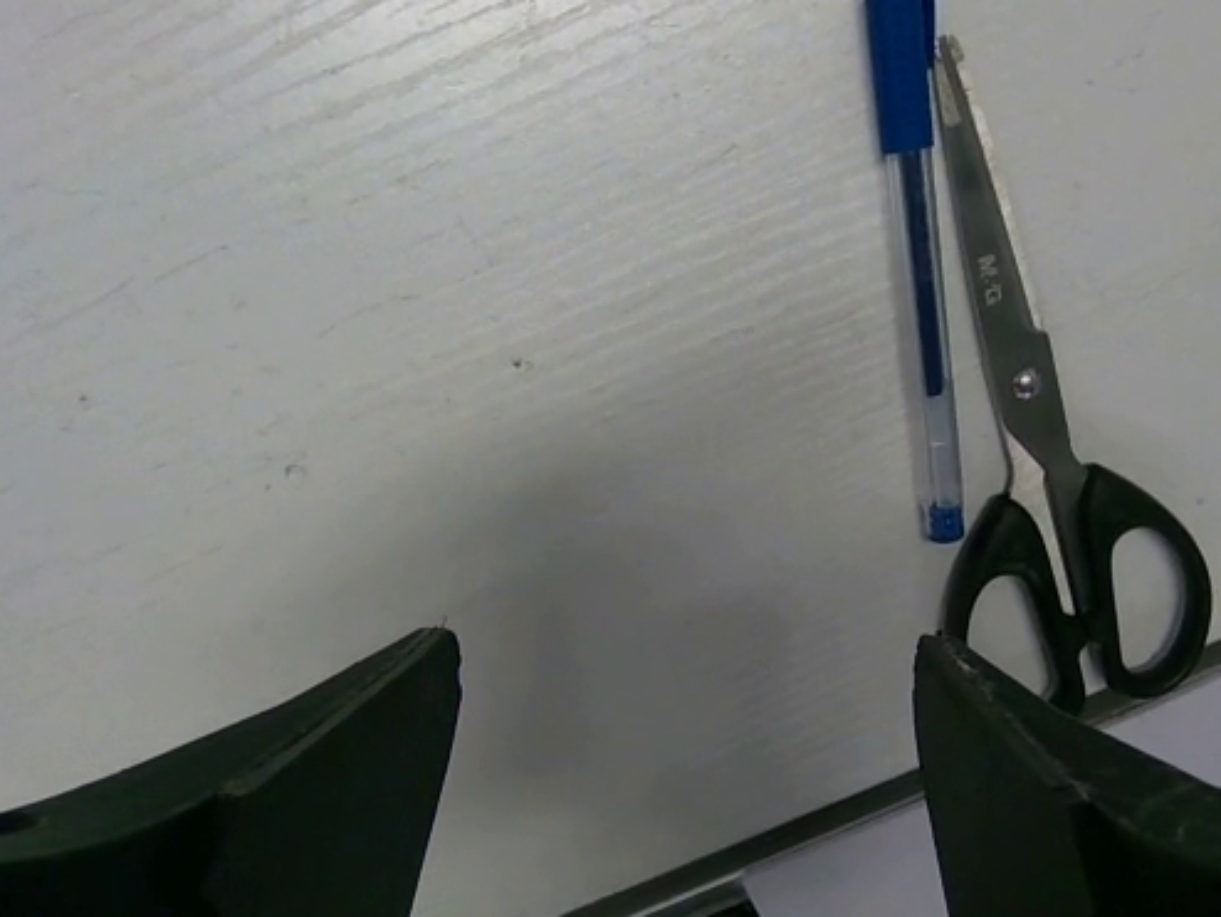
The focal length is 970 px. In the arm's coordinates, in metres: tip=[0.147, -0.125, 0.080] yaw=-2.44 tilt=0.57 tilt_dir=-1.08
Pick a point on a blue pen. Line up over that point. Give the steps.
Blue pen: pixel (900, 30)
Going straight down, the gripper lands at: (651, 516)
Offset right in the image ≈ 0.047 m
Offset up in the image ≈ 0.098 m
Image right, in the arm's axes = (cos(yaw), sin(yaw)) = (cos(-2.44), sin(-2.44)) = (-0.764, -0.645)
Image up, in the arm's axes = (-sin(yaw), cos(yaw)) = (0.645, -0.764)
Move = offset right × image right + offset up × image up = 0.047 × (-0.764, -0.645) + 0.098 × (0.645, -0.764) = (0.027, -0.105) m
New position = tip + move = (0.147, -0.125) + (0.027, -0.105) = (0.174, -0.230) m
Distance to move = √(0.027² + (-0.105)²) = 0.108 m
Lined up already (within 0.02 m)? 0.108 ≥ 0.02, so no
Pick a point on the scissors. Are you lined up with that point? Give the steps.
Scissors: pixel (1093, 505)
Going straight down, the gripper lands at: (651, 516)
Offset right in the image ≈ 0.100 m
Offset up in the image ≈ 0.002 m
Image right, in the arm's axes = (cos(yaw), sin(yaw)) = (cos(-2.44), sin(-2.44)) = (-0.764, -0.645)
Image up, in the arm's axes = (-sin(yaw), cos(yaw)) = (0.645, -0.764)
Move = offset right × image right + offset up × image up = 0.100 × (-0.764, -0.645) + 0.002 × (0.645, -0.764) = (-0.075, -0.066) m
New position = tip + move = (0.147, -0.125) + (-0.075, -0.066) = (0.072, -0.191) m
Distance to move = √((-0.075)² + (-0.066)²) = 0.100 m
Lined up (within 0.02 m)? 0.100 ≥ 0.02, so no
